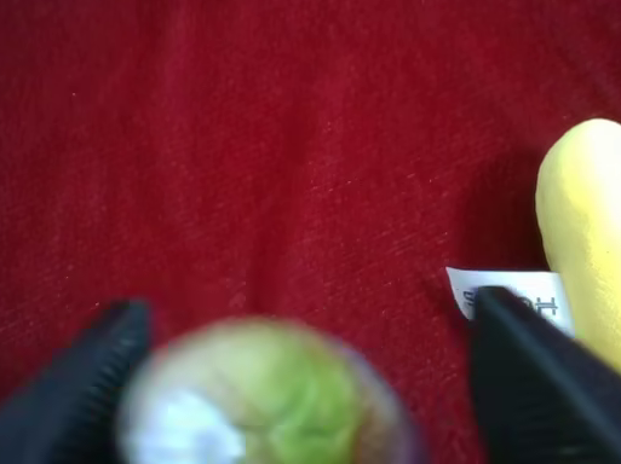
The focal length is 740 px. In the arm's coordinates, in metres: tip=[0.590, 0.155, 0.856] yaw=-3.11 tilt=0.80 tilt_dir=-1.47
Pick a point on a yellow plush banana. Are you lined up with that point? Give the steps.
Yellow plush banana: pixel (603, 201)
Where the gripper would land if it went straight down: (333, 407)
Error right in the image ≈ 0.081 m
Error up in the image ≈ 0.050 m
Image right, in the arm's axes = (cos(yaw), sin(yaw)) = (cos(-3.11), sin(-3.11)) = (-1.000, -0.032)
Image up, in the arm's axes = (-sin(yaw), cos(yaw)) = (0.032, -1.000)
Move = error right * image right + error up * image up = 0.081 * (-1.000, -0.032) + 0.050 * (0.032, -1.000) = (-0.079, -0.053) m
Target = tip + move = (0.590, 0.155) + (-0.079, -0.053) = (0.511, 0.102) m
Distance to move = sqrt((-0.079)^2 + (-0.053)^2) = 0.095 m
Lined up (within 0.02 m)? 0.095 >= 0.02, so no
